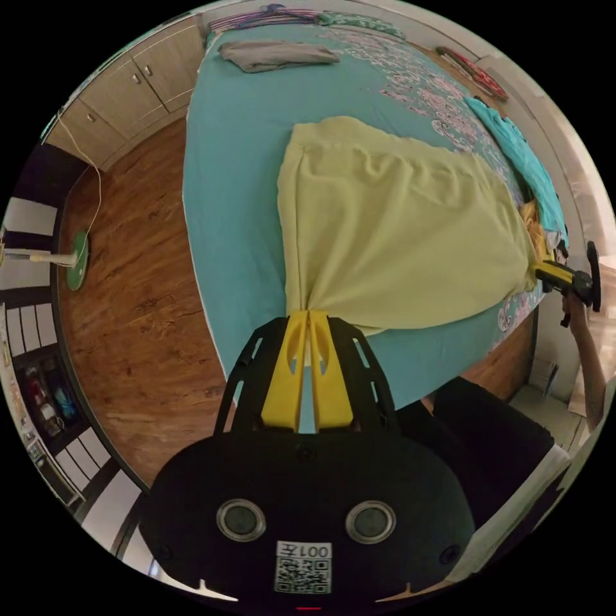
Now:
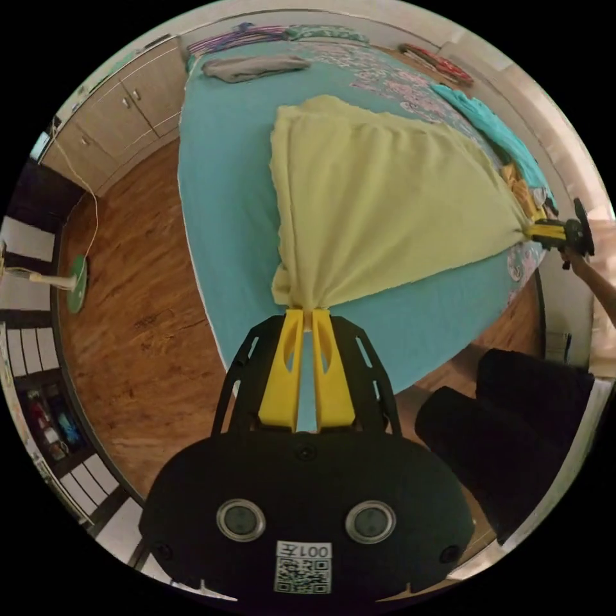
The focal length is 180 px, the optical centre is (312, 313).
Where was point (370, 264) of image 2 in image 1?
[362, 324]
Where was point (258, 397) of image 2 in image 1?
on the gripper
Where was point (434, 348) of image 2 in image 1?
[406, 393]
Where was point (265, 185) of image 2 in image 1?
[271, 227]
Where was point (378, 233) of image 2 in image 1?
[376, 295]
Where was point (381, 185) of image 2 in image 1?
[390, 240]
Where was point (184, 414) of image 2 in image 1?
[179, 395]
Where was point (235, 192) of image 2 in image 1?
[241, 231]
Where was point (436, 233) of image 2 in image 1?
[433, 293]
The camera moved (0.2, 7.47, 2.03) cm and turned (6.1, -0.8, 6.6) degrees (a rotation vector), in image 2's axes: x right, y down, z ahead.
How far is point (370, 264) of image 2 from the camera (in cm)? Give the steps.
Match in image 1: (362, 324)
Lens distortion: small
Corrected for the turn = (362, 324) rotated by (-6.1, 0.8, -6.6) degrees = (367, 337)
Parallax in y = 337 − 264 = 73 px
Pixels from centre = 337 − 313 = 24 px
Depth = (focal length × move down − pixels from centre × move ahead) / parallax = (180 × 7.47 − 24 × 2.03) / 73 = (1344.6 − 48.72) / 73 = 1295.88 / 73 = 17.8 cm
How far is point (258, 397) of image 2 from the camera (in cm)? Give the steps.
Match in image 1: it moves with the camera, so can't triangulate
Depth by eye ≈ 6.8 cm
